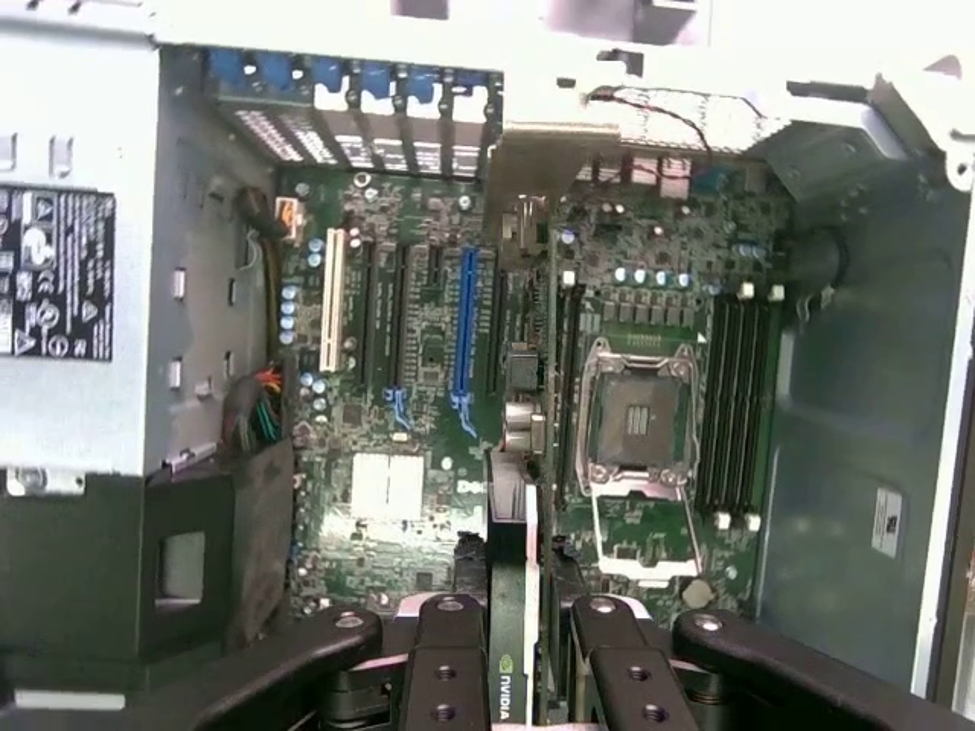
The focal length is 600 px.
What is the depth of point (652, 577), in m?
0.346
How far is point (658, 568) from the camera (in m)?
0.349
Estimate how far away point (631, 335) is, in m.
0.386
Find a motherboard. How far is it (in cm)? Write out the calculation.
Location: (412, 334)
Edge pixels: (299, 394), (770, 394)
Apparent span = 770 - 299 = 471 px
Physical span ≈ 30.3 cm
Distance from the camera = focal length · physical span / apparent span = 600 · 30.3 / 471 = 38.6 cm
